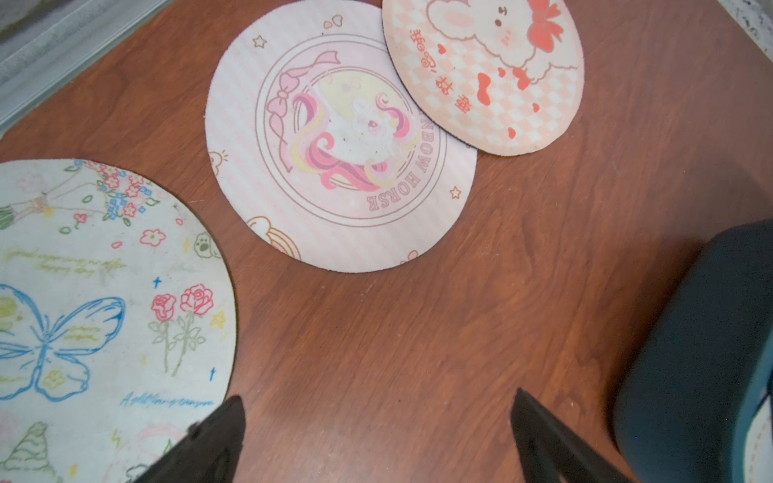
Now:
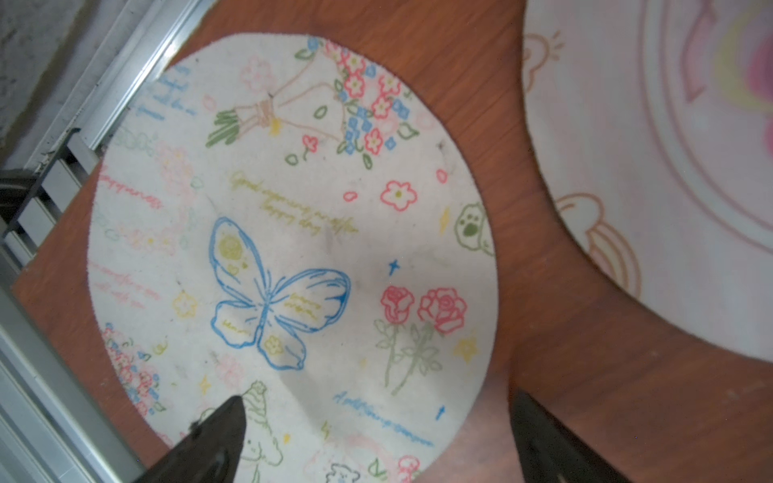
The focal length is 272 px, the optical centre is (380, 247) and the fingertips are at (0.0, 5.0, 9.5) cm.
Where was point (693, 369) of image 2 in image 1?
[342, 289]
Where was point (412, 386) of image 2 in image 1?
[187, 362]
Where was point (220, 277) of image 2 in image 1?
out of view
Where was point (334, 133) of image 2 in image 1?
[99, 209]
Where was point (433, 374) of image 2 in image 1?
[200, 347]
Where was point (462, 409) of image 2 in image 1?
[228, 364]
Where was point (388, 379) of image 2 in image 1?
[167, 365]
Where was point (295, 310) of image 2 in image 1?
[75, 340]
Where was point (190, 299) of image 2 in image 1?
out of view
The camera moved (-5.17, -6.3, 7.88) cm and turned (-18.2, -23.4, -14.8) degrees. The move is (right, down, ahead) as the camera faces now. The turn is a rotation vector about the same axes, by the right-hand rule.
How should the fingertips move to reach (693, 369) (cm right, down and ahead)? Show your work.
Same point in image 1: (342, 289)
Lens distortion: small
With the camera's turn undone = (342, 289) rotated by (18.2, 23.4, 14.8) degrees = (457, 205)
Parallax in x = 457 - 693 = -236 px
Pixels from centre = 457 - 380 = 77 px
Depth = (focal length * move right - pixels from centre * move ahead) / parallax = (272 * (-5.17) - 77 * 7.88) / (-236) = (-1406.24 - 606.76) / (-236) = -2013 / (-236) = 8.5 cm
Right of the camera ~ 9.8 cm
Down from the camera ~ 3.6 cm
From the fingertips = (right, down, depth) - fingertips = (9.8, 3.6, 8.5) - (0.0, 5.0, 9.5) = (9.8, -1.4, -1.0) cm
Would the fingertips close on that exact spot? no
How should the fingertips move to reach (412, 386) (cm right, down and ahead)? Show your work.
Same point in image 1: (187, 362)
Lens distortion: small
With the camera's turn undone = (187, 362) rotated by (18.2, 23.4, 14.8) degrees = (320, 230)
Parallax in y = 230 - 386 = -156 px
Pixels from centre = 230 - 247 = -17 px
Depth = (focal length * move down - pixels from centre * move ahead) / parallax = (272 * (-6.3) - (-17) * 7.88) / (-156) = (-1713.6 - (-133.96)) / (-156) = -1579.64 / (-156) = 10.1 cm
Right of the camera ~ 1.2 cm
Down from the camera ~ 4.8 cm
From the fingertips = (right, down, depth) - fingertips = (1.2, 4.8, 10.1) - (0.0, 5.0, 9.5) = (1.2, -0.2, 0.6) cm
Would the fingertips close on that exact spot? maybe
